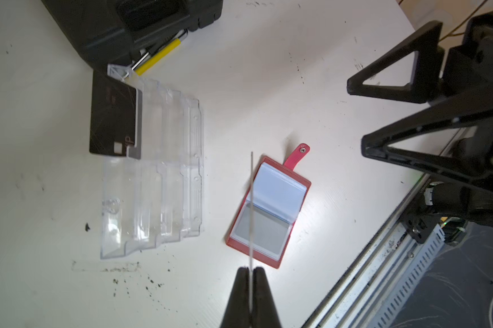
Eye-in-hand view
Work out how far the black case at column 109, row 29 is from the camera's viewpoint. (Unit: inches) Reply in plain English.
The black case at column 109, row 29 has a depth from the camera of 9.9 inches.
The black Vip credit card at column 116, row 100 — real length? (Unit: inches) Reply in plain English.
Tip to tip, the black Vip credit card at column 116, row 100 measures about 3.3 inches.
